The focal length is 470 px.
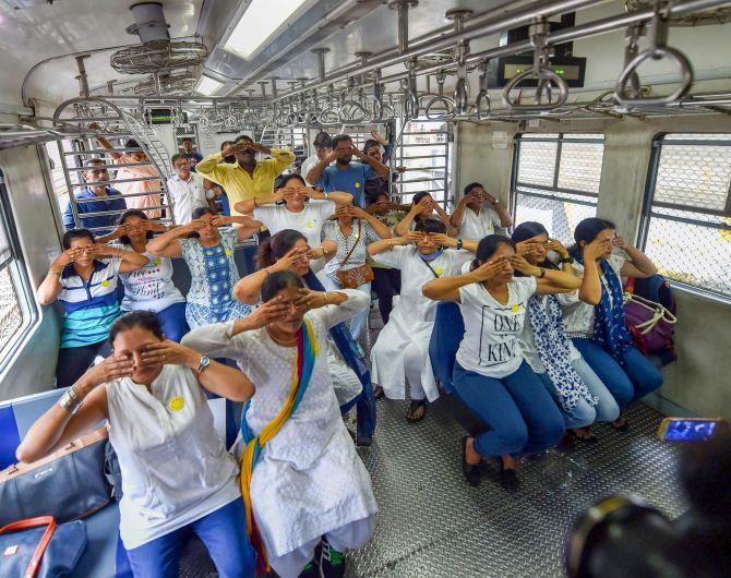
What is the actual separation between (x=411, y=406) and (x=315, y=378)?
5.68 ft

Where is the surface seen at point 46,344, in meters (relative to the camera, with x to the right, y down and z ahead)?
(-2.58, 0.45, 3.82)

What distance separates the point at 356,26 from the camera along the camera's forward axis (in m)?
2.92

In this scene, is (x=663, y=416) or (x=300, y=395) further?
(x=663, y=416)

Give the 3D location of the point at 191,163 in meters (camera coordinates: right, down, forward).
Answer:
(-2.87, -2.08, 7.80)

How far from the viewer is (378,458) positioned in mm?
3564

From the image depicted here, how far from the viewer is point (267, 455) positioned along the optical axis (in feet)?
7.81

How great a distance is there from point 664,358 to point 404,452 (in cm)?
228

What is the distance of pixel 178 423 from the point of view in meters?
2.13

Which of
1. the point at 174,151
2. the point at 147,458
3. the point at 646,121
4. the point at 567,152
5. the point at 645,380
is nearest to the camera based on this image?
the point at 147,458

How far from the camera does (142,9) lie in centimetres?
360

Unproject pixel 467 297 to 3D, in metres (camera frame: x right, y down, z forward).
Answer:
(0.66, 0.05, 3.06)

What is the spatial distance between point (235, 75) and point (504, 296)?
3.69 m

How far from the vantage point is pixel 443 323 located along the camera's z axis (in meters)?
3.32

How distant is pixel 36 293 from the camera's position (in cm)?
381

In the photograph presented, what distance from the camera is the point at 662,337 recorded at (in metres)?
3.82

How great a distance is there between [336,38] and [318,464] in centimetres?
271

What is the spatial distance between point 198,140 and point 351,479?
13.4 m

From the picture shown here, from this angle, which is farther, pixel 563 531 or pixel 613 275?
pixel 613 275

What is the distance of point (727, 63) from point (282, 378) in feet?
12.6

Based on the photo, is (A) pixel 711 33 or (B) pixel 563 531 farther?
(A) pixel 711 33

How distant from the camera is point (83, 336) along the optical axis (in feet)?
12.6

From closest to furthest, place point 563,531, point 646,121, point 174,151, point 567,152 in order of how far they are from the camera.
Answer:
point 563,531 → point 646,121 → point 567,152 → point 174,151
